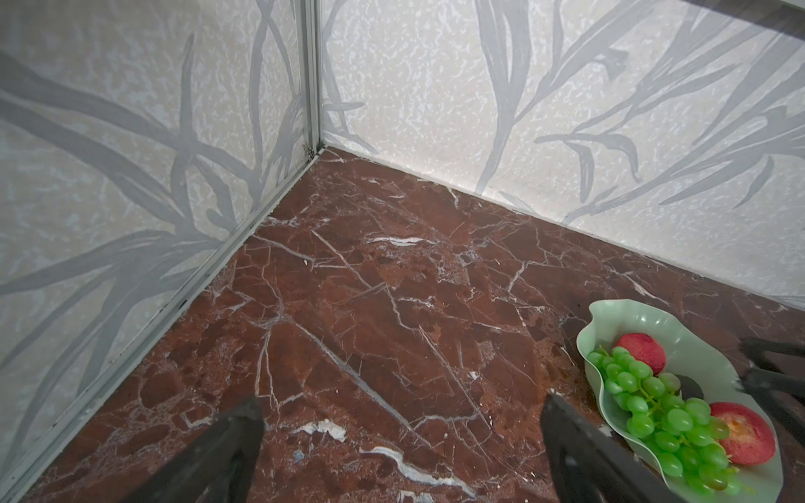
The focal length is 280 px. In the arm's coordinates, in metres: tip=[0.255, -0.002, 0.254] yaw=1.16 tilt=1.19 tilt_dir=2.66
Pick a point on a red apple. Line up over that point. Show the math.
Red apple: pixel (644, 348)
Where the gripper would land: (350, 481)
Gap right in the image ~ 0.371 m
Gap up in the image ~ 0.130 m
Image right, in the arm's axes = (cos(yaw), sin(yaw)) = (cos(1.16), sin(1.16)) = (0.399, 0.917)
Image up, in the arm's axes = (-sin(yaw), cos(yaw)) = (-0.917, 0.399)
Move = gap right * image right + gap up * image up = 0.371 * (0.399, 0.917) + 0.130 * (-0.917, 0.399) = (0.029, 0.392) m
New position = tip + move = (0.255, -0.002) + (0.029, 0.392) = (0.284, 0.390) m
Distance to move = sqrt(0.029**2 + 0.392**2) = 0.393 m
Lined up before moving (within 0.02 m)? 0.393 >= 0.02, so no
